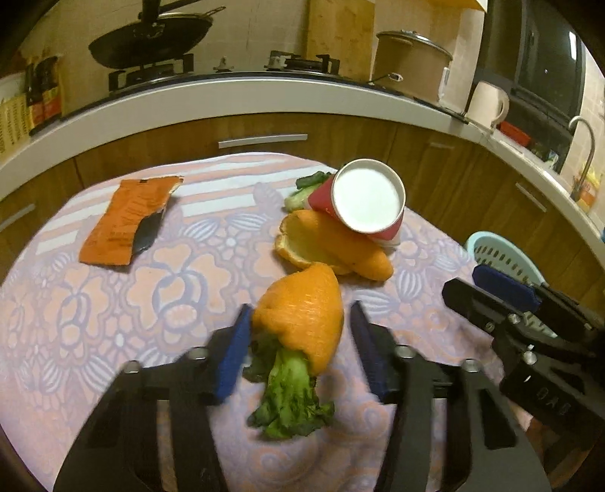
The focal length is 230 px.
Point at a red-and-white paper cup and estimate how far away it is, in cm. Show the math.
Position in the image: (364, 195)
Edge pixels: (330, 177), (403, 214)
Size in pixels = √((403 − 330)² + (214 − 177)²) = 82 px
Real size ≈ 5.2 cm
Distance from the camera = focal length × real size ÷ size in pixels = 230 × 5.2 ÷ 82 = 14.6 cm
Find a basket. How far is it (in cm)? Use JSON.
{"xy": [490, 250], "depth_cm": 37.8}
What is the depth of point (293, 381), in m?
0.097
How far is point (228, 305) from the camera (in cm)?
14.6
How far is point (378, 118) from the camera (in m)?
0.374
